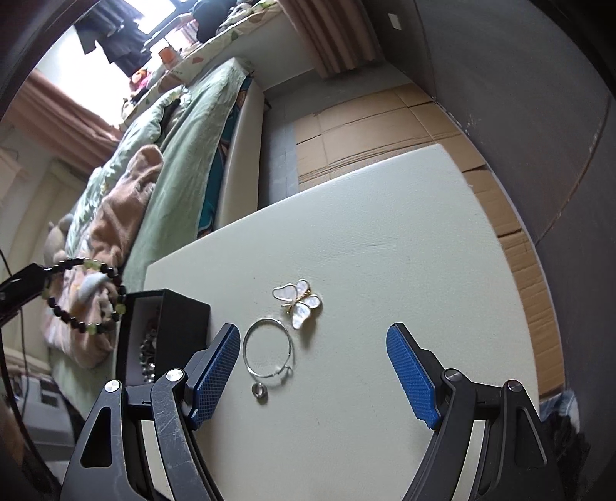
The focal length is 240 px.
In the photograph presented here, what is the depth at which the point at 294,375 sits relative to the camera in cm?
16.9

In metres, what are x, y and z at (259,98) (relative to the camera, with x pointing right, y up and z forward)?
(-0.303, 0.969, 1.112)

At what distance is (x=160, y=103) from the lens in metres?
0.609

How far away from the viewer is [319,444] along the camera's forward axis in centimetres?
13.8

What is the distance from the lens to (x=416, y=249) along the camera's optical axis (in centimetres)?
16.2

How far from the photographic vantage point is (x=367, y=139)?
84.0 centimetres

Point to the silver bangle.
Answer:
(267, 353)

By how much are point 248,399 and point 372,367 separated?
0.110 m

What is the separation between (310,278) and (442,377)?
0.449 ft

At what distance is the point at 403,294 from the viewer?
0.156 meters

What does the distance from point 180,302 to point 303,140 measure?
3.348 feet

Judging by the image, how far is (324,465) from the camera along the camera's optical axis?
0.423 feet

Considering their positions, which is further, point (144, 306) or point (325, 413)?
point (144, 306)

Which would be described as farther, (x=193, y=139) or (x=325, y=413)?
(x=193, y=139)

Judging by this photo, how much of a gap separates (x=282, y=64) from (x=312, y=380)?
169.2 centimetres

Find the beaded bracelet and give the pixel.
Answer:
[90,296]

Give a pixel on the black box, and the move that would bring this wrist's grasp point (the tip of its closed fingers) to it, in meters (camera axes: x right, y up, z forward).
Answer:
(169,331), offset (-0.129, -0.023, 0.050)

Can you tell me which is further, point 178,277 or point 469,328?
point 178,277

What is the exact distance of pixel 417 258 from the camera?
0.522 ft

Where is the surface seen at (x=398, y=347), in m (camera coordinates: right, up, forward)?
(0.039, -0.037, 0.099)
